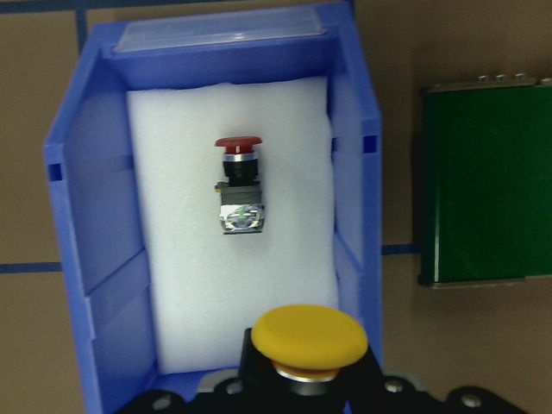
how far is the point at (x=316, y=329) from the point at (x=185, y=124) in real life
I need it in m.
0.250m
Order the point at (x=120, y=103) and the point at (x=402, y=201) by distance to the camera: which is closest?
the point at (x=120, y=103)
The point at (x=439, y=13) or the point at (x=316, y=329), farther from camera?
the point at (x=439, y=13)
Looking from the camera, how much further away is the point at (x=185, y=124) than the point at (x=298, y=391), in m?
0.217m
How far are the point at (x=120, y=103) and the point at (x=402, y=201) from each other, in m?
0.267m
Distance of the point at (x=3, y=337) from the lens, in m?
0.406m
